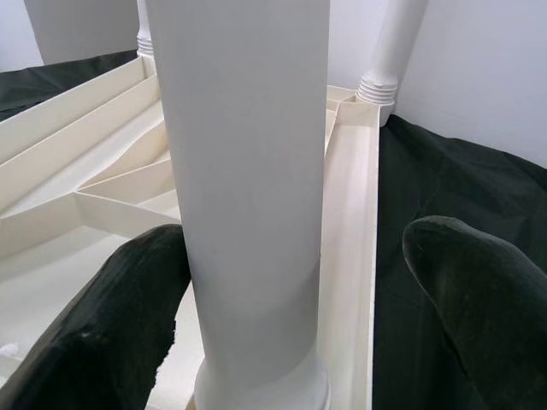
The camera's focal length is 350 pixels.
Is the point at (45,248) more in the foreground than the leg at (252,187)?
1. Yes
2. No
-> 2
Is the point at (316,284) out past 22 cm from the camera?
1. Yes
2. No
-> 2
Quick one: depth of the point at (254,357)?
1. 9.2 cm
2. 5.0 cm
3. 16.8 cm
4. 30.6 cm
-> 1
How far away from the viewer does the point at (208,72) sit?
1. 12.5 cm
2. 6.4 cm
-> 2
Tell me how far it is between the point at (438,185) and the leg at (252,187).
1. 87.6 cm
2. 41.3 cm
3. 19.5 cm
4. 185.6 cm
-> 2
